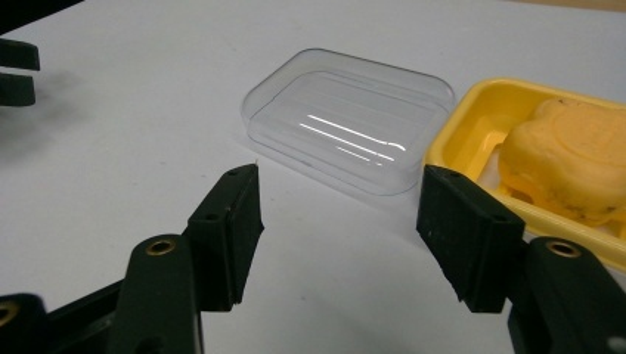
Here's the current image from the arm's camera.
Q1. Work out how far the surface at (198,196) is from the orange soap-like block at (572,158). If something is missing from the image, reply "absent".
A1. 19.2cm

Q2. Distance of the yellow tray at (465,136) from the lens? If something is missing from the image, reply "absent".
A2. 17.8cm

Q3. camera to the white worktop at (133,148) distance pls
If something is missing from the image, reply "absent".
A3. 23.9cm

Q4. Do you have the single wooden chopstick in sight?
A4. no

